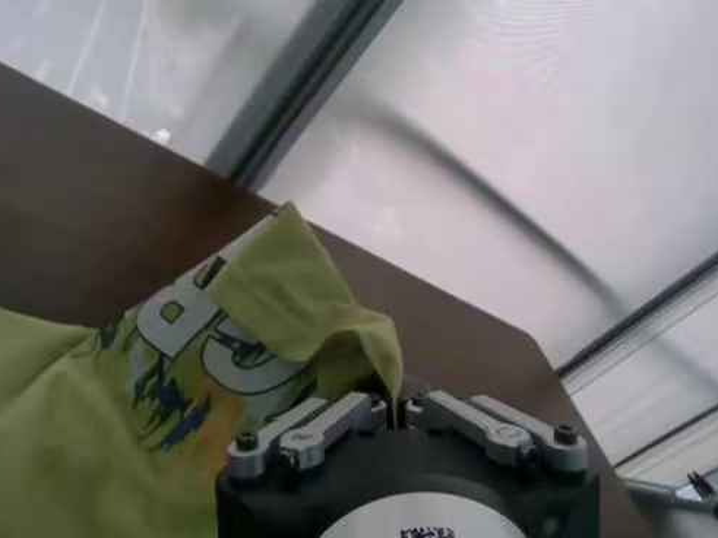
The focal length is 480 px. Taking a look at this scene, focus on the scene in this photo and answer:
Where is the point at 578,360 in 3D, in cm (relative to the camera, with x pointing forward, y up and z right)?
(126.7, -24.5, 58.8)

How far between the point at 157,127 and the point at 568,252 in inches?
32.52

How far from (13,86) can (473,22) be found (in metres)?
0.57

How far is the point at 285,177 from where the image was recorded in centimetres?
80.7

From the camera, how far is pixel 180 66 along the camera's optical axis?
64.7 centimetres

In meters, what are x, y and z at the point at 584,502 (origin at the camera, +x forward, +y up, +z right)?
(0.144, -0.071, 0.069)

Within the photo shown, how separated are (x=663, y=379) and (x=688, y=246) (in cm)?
47.5

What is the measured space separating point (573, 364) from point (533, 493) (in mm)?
1262

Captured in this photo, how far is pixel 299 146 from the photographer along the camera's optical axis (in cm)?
77.6

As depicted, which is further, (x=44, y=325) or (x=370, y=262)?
(x=370, y=262)

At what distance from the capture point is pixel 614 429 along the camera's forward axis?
1472mm

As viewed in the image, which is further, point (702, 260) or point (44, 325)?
point (702, 260)

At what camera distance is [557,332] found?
119.4 cm

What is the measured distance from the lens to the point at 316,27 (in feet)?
2.15

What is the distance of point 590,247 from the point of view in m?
1.02

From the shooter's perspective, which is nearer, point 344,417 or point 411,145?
point 344,417

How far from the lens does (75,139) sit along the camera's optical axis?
1.449ft
